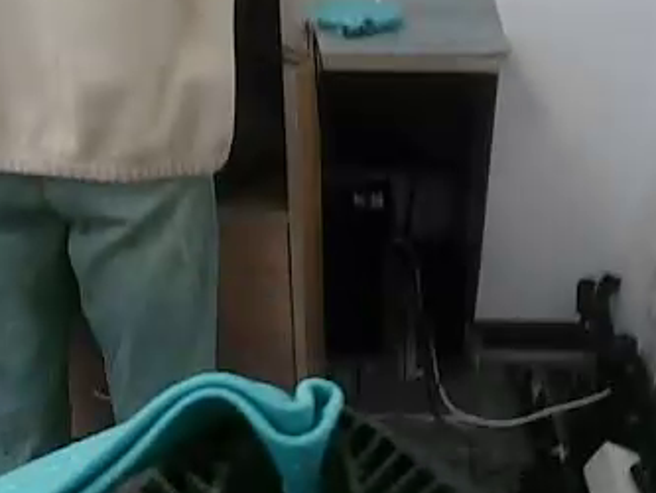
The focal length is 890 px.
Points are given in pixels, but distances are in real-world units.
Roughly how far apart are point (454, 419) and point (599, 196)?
50.6 centimetres

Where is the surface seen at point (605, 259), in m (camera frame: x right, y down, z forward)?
(0.545, 0.025, 1.743)

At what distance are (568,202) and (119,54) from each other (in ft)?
3.481

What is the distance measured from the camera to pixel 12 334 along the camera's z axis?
3.337 feet

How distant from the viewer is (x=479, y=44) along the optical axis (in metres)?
1.413

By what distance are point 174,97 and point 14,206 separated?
208 millimetres

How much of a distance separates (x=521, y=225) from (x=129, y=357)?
0.957 metres

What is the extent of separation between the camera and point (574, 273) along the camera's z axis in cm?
177.4

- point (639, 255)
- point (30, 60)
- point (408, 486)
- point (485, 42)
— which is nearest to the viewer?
point (408, 486)

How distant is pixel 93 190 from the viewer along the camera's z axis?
3.098 feet

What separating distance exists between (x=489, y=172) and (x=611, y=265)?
0.307 metres

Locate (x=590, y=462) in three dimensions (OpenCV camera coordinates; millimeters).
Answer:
(428, 352, 1442)

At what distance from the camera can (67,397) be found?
3.643ft

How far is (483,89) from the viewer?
1.566 meters

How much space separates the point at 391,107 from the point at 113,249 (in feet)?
2.459

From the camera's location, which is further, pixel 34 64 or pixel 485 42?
pixel 485 42

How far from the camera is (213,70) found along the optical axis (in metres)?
0.953

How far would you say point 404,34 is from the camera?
4.780 feet

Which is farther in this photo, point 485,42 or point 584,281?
point 584,281

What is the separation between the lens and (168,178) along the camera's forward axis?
0.962m

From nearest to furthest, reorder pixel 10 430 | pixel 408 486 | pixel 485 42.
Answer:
pixel 408 486 < pixel 10 430 < pixel 485 42

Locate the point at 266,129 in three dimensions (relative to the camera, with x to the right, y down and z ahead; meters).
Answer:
(-0.079, -0.151, 1.161)

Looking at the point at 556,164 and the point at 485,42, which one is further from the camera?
the point at 556,164
